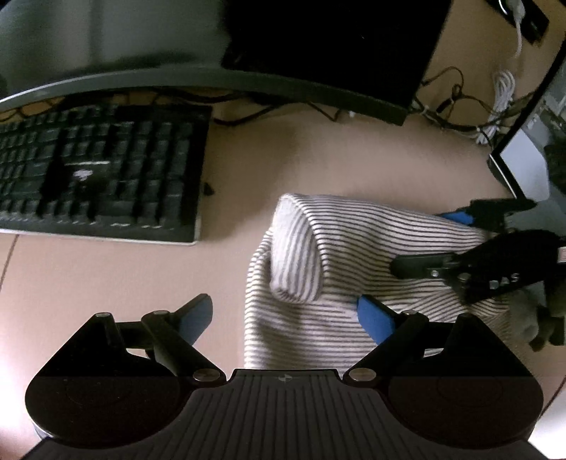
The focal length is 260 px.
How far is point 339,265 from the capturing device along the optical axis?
15.6cm

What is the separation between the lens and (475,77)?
33.6cm

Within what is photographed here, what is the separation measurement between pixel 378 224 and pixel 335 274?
2.03 inches

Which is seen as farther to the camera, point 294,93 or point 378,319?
point 294,93

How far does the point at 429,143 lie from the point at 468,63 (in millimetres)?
187

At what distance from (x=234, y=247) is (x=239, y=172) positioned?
0.09 meters

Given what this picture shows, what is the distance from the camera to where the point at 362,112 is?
0.21 metres

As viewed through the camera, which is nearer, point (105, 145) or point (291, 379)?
point (291, 379)

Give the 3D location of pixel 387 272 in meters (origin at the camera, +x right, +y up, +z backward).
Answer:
(0.071, -0.030, -0.173)

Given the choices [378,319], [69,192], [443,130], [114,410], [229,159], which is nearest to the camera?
[114,410]

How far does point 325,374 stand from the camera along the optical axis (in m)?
0.06

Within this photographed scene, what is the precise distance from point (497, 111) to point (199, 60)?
565 mm

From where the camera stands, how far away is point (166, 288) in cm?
17.9

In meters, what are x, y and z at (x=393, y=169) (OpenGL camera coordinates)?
(0.139, 0.078, -0.316)

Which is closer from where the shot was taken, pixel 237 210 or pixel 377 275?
pixel 377 275

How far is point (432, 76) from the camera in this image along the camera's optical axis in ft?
1.17

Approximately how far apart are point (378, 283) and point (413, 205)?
162 mm

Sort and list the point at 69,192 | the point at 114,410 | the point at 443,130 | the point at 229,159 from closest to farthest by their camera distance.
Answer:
the point at 114,410, the point at 69,192, the point at 229,159, the point at 443,130

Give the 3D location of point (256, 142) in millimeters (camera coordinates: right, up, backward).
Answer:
(-35, 100, -289)

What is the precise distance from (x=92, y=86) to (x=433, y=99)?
52.1 cm

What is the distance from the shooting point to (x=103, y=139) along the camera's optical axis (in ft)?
0.60

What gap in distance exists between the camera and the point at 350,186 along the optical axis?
0.918 feet

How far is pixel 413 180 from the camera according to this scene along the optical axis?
0.32 metres
